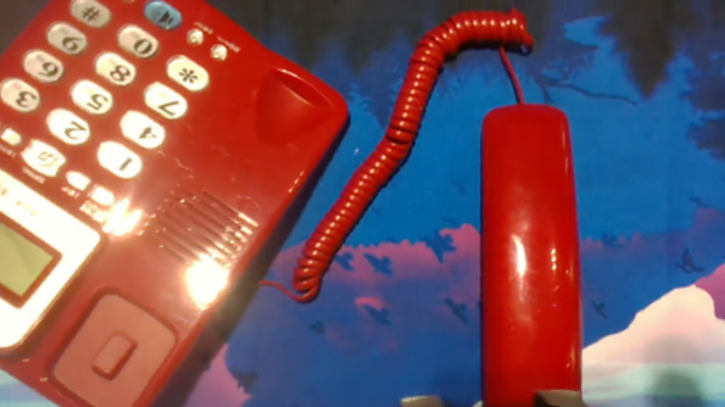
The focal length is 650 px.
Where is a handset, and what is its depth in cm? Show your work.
Location: (527, 259)
Opposite edges: (480, 282), (579, 280)
Apparent size = sqrt((579 - 480)**2 + (282 - 280)**2) = 99 px
Real size ~ 4.8 cm
Distance = focal length * real size / apparent size = 650 * 4.8 / 99 = 31.5 cm
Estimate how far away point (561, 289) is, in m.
0.320
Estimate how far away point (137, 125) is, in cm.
32.5
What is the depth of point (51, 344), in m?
0.309
